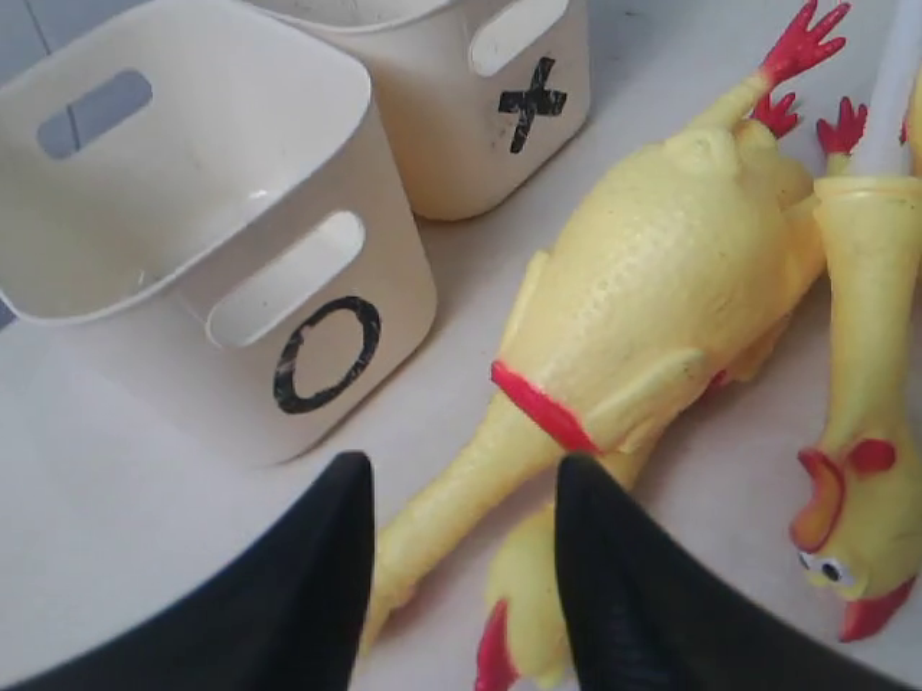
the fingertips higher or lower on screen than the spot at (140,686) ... Higher
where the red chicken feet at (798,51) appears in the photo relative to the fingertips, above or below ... Above
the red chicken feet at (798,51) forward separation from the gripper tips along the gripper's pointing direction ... 239 mm
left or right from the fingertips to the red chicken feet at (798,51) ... Right
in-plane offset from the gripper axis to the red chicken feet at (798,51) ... Right by 150 mm; up by 70 mm
